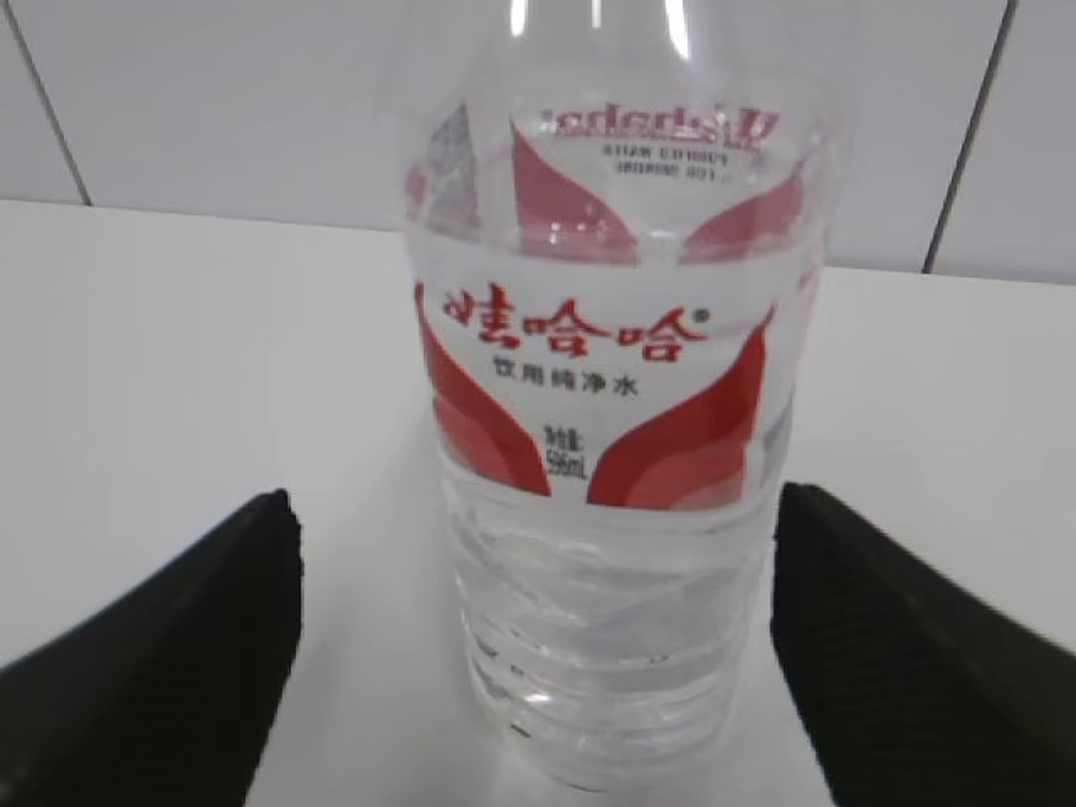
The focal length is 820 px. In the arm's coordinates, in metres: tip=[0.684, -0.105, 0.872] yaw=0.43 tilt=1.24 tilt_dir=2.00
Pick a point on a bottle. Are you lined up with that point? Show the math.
Bottle: pixel (612, 505)
Going straight down, the gripper lands at: (528, 798)
Gap right in the picture ~ 0.012 m
Gap up in the picture ~ 0.010 m
Picture right, in the arm's axes = (cos(yaw), sin(yaw)) = (cos(0.43), sin(0.43)) = (0.909, 0.417)
Picture up, in the arm's axes = (-sin(yaw), cos(yaw)) = (-0.417, 0.909)
Move = gap right * picture right + gap up * picture up = 0.012 * (0.909, 0.417) + 0.010 * (-0.417, 0.909) = (0.007, 0.014) m
New position = tip + move = (0.684, -0.105) + (0.007, 0.014) = (0.691, -0.091) m
Length of the move = sqrt(0.007**2 + 0.014**2) = 0.016 m
Lined up (within 0.02 m)? 0.016 < 0.02, so yes
